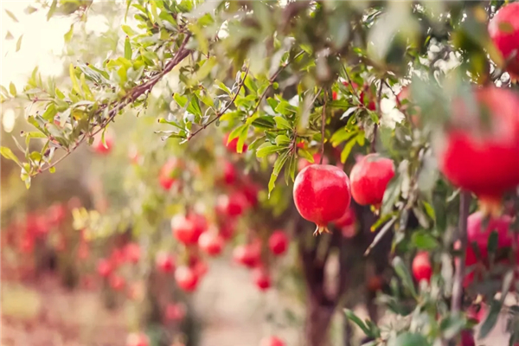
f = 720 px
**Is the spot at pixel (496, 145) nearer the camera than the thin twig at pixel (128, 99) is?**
Yes.

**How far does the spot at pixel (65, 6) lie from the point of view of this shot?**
Approximately 1.195m.

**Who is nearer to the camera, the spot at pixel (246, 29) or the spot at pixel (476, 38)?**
The spot at pixel (476, 38).

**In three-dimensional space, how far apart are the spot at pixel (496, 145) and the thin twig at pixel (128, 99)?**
Approximately 0.548m.

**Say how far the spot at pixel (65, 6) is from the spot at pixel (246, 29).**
Approximately 0.466m.

